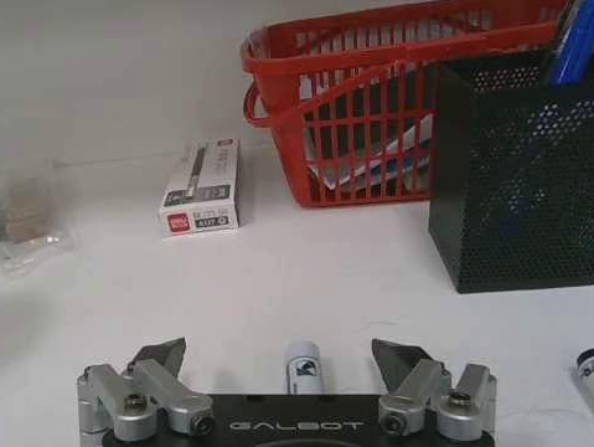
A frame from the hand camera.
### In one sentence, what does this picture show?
A robot gripper is over a white surface that has a red basket, a black mesh holder, a small white box and a few other small items on it.

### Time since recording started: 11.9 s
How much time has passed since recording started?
11.9 seconds

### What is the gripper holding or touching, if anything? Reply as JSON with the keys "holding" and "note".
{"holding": null, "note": "The fingers are open, with a small white cylindrical object between them that they do not appear to touch."}

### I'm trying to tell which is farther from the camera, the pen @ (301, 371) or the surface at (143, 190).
The surface at (143, 190)

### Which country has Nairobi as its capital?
Kenya

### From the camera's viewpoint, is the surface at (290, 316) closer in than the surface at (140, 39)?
Yes

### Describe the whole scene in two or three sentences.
A robot gripper marked GALBOT reaches over a white surface, with a small white cylindrical object between its open fingers. Further back are a small white box with a pen pictured on it, a red plastic basket with papers inside, and a black mesh holder with something blue sticking out. A clear plastic item lies at the left edge, and part of another white and black object shows at the right edge.

